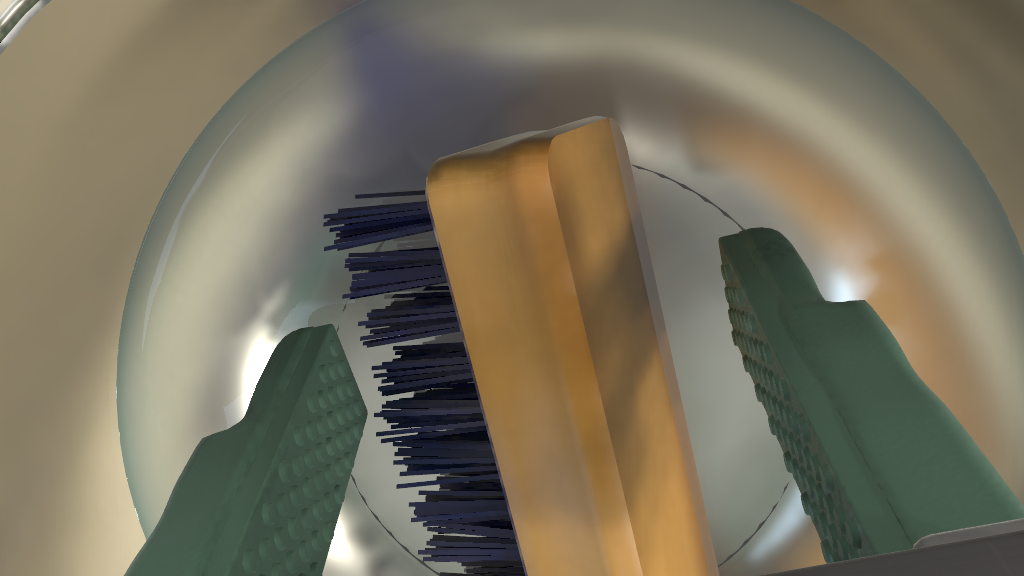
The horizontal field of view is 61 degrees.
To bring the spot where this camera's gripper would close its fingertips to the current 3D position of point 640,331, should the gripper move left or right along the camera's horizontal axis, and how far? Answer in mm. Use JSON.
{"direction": "right", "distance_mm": 18}

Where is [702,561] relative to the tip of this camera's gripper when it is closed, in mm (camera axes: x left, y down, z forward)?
(-32, 44, 10)

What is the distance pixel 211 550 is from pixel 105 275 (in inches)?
2.79

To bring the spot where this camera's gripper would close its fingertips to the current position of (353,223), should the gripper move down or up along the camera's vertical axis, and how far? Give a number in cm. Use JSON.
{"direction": "up", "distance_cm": 1.8}

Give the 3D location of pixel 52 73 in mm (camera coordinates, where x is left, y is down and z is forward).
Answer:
(59, -27, 111)

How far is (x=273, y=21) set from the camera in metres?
0.140

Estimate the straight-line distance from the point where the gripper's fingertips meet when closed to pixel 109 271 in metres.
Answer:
0.076

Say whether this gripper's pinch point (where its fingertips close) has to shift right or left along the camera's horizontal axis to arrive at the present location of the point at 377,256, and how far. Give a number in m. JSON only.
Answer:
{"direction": "left", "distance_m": 0.026}

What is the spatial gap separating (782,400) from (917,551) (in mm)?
52

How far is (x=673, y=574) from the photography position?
0.148 meters

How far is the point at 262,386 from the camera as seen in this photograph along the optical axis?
0.137m

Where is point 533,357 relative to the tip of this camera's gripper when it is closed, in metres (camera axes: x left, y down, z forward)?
(0.001, 0.003, -0.020)

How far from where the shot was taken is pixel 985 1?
0.112 metres

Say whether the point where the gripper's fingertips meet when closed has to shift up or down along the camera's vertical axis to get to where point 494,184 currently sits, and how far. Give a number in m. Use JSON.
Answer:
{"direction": "up", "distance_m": 0.022}

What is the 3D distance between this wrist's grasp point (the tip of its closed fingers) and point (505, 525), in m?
0.037

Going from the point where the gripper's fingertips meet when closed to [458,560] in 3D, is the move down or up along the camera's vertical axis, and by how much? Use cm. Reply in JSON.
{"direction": "down", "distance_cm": 4.2}

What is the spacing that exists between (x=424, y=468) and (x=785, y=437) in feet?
0.222

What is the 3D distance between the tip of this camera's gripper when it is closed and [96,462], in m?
0.085

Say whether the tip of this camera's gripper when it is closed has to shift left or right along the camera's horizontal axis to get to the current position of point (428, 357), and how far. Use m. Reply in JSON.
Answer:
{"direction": "left", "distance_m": 0.019}

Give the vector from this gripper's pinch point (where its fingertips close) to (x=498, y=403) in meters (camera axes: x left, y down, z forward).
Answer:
(0.006, 0.011, -0.017)
